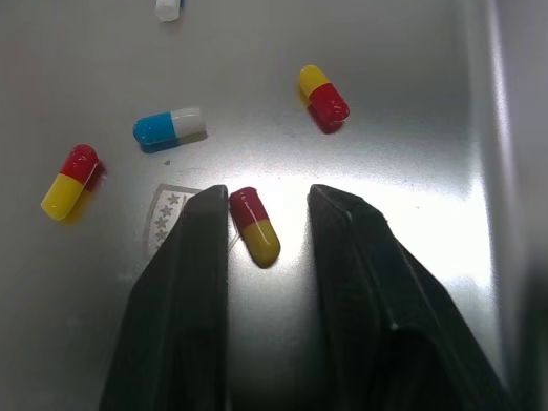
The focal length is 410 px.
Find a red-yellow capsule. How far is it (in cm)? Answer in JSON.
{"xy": [254, 225], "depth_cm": 9.8}
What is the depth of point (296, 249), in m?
0.102
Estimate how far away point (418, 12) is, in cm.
12.9
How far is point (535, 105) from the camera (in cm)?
10.4
